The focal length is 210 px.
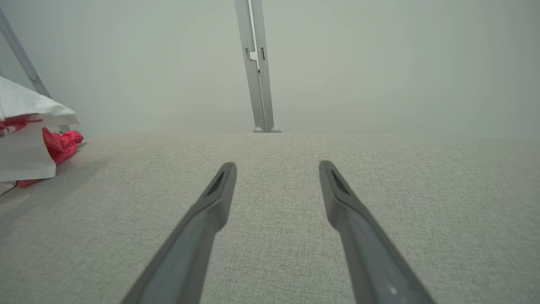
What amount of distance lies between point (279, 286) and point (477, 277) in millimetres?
164

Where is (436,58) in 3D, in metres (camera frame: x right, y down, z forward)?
(0.451, -0.249, 0.533)

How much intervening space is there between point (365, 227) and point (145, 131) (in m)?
1.035

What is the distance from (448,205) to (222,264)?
0.249 metres

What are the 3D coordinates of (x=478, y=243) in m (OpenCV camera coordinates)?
(0.196, 0.086, 0.181)

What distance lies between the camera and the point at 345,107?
66.3 centimetres

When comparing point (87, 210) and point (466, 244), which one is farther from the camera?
point (87, 210)

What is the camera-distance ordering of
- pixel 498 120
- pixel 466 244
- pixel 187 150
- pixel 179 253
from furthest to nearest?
pixel 498 120 > pixel 187 150 > pixel 466 244 > pixel 179 253

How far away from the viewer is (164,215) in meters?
0.253

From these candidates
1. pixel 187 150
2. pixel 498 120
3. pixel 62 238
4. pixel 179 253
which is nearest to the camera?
pixel 179 253

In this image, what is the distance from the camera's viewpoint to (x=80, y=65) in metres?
0.807

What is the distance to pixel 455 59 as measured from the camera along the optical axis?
1.716 feet

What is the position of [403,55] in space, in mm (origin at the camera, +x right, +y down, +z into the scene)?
(368, -261, 549)

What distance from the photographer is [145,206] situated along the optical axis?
0.885ft

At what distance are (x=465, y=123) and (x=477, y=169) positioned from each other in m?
0.465

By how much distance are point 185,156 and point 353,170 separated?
0.283 m

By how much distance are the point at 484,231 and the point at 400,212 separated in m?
0.075

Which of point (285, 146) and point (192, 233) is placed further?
point (285, 146)

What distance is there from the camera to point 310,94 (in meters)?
0.667

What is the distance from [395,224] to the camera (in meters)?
0.208

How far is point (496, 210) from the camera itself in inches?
8.24

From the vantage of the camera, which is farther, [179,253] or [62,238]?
[62,238]

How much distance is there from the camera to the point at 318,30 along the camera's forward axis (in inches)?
22.35
